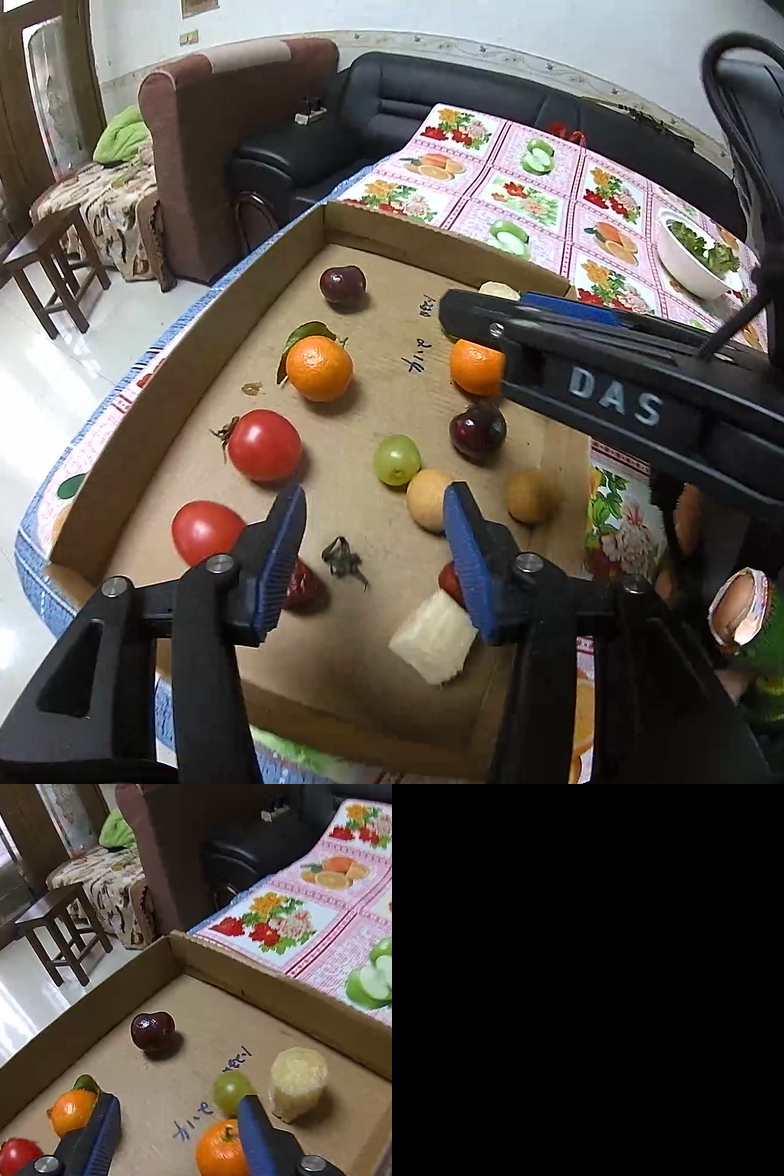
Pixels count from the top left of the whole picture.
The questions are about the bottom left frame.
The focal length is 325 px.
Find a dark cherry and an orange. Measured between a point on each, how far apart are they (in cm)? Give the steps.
Dark cherry: pixel (152, 1029), depth: about 20.9 cm
Orange: pixel (221, 1162), depth: about 13.4 cm
Difference in the image plane: about 6.7 cm
Depth difference = 20.9 - 13.4 = 7.5 cm
Distance = sqrt(difference in the image plane^2 + depth difference^2) = sqrt(6.7^2 + 7.5^2) = 10.1 cm
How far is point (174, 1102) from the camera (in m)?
0.192
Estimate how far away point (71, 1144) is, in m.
0.088
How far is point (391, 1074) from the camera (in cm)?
15.6
